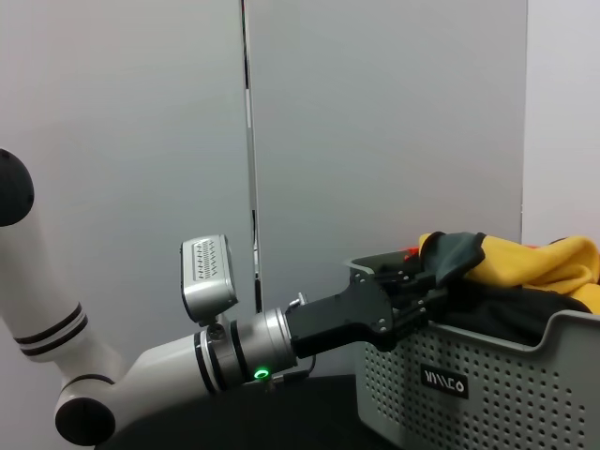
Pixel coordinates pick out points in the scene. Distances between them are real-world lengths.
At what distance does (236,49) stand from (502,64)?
0.357 metres

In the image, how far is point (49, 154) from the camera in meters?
0.668

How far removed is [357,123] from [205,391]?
42.5cm

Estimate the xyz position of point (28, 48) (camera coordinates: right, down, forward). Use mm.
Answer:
(-314, -202, 648)

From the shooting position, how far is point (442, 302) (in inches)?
19.87

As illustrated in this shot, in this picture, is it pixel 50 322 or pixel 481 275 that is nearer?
pixel 50 322

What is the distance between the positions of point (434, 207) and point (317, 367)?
0.898ft

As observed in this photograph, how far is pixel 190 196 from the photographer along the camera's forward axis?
0.710 m

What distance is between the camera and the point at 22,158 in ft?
2.174

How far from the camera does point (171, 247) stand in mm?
716

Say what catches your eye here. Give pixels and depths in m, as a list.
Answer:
- towel (543, 268): 0.541 m
- box (468, 385): 0.497 m

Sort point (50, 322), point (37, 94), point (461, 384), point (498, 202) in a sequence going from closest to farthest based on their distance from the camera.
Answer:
point (50, 322)
point (461, 384)
point (37, 94)
point (498, 202)

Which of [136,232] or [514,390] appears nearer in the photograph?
[514,390]

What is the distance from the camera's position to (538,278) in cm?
55.1

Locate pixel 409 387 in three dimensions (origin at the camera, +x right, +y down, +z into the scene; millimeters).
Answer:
(101, 157, 559)

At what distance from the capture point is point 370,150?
750mm

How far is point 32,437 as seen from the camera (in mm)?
714

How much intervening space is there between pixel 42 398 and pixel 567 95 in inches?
29.79
